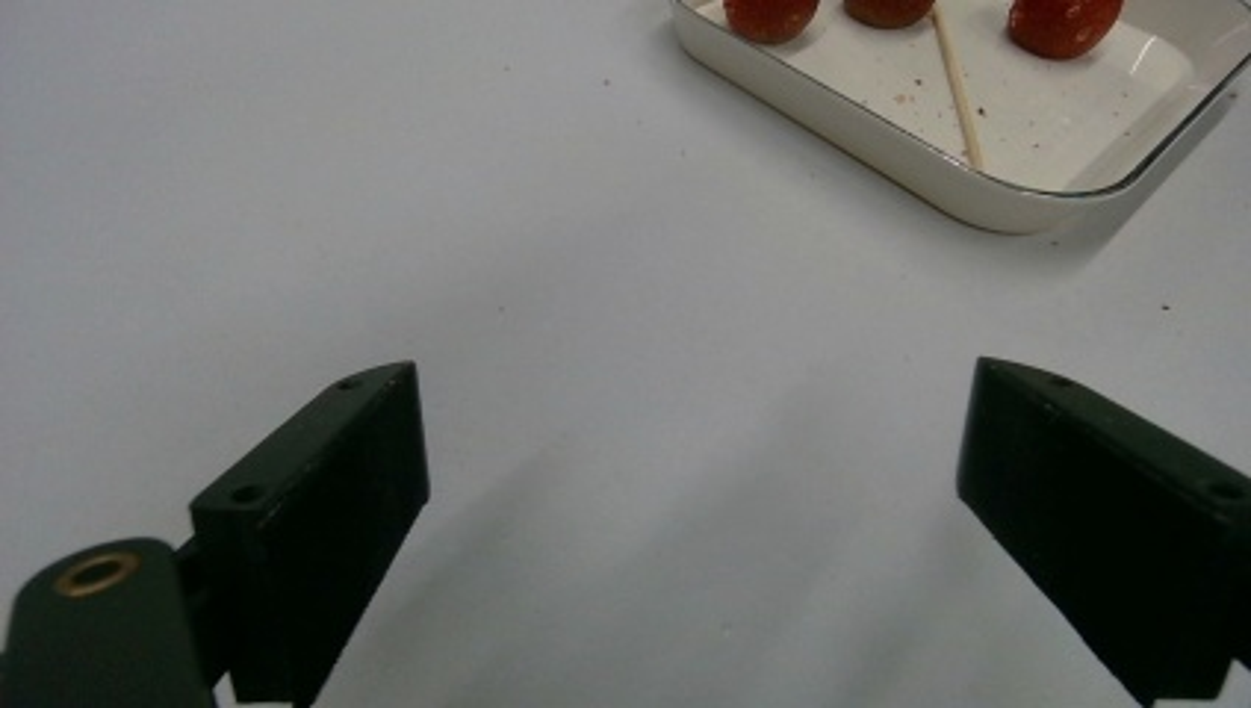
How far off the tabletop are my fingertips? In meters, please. 0.019
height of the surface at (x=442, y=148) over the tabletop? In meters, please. 0.000
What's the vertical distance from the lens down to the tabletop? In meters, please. 0.117
